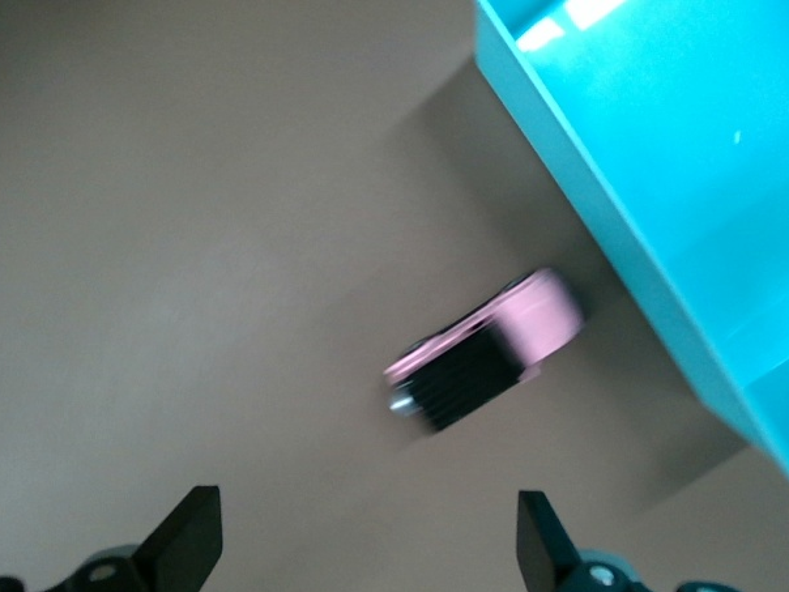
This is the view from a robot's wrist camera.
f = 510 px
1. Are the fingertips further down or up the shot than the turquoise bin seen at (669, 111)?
down
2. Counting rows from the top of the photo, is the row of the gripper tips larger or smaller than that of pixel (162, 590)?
smaller
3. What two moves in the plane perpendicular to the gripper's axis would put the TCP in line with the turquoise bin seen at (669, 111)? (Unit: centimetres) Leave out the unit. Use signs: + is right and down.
(18.8, -17.5)
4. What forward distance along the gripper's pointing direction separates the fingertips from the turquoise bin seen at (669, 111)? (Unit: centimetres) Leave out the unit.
19.1
